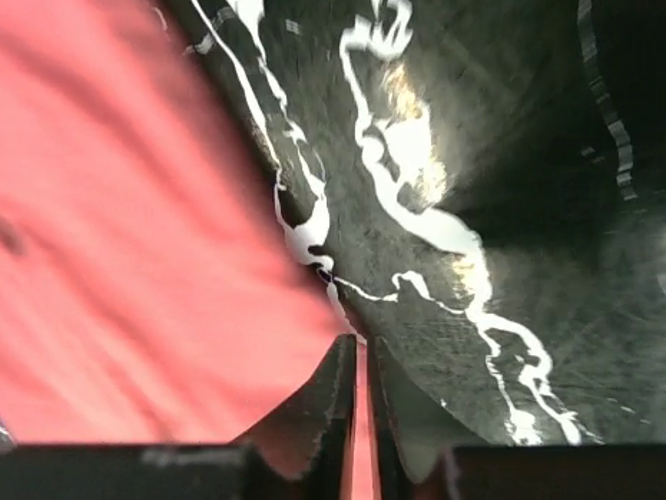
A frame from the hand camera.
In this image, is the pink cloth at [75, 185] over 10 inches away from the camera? Nope.
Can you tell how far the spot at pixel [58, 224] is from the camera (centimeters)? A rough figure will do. About 23 centimeters.
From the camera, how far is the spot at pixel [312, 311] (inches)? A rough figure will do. About 8 inches.
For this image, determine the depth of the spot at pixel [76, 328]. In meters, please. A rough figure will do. About 0.26 meters.
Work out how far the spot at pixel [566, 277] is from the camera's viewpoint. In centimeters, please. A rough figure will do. About 15 centimeters.
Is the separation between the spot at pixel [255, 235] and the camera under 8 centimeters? Nope.
